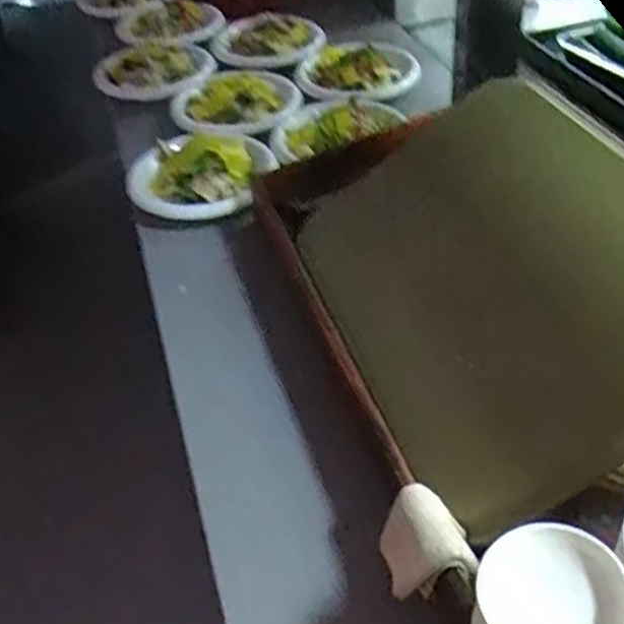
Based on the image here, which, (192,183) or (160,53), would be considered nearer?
(192,183)

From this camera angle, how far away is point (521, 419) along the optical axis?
2.973ft

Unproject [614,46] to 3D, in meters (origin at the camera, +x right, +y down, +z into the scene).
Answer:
(0.460, -0.404, 1.111)

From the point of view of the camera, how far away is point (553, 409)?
88.6cm

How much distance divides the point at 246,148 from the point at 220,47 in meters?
0.430

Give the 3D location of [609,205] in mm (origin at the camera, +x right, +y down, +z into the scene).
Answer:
(343, -122, 842)

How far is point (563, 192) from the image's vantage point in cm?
85.6

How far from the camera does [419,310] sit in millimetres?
939

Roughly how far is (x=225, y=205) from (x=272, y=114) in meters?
0.259

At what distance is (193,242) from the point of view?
967mm

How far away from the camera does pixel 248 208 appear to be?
3.217 ft

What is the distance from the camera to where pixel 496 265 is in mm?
903

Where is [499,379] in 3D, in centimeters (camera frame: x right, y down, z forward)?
(23.5, 8.5, 91.7)

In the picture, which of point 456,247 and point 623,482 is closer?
point 623,482

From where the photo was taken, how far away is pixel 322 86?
4.141 ft

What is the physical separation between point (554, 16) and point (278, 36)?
596 mm

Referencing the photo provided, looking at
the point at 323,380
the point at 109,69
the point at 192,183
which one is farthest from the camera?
the point at 109,69

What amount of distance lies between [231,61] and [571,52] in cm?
61.1

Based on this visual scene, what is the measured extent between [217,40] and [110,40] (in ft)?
1.446

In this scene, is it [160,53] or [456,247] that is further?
[160,53]

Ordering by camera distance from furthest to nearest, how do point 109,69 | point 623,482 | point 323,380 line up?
1. point 109,69
2. point 323,380
3. point 623,482

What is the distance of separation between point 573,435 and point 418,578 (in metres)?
0.416

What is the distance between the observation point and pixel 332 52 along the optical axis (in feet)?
4.189
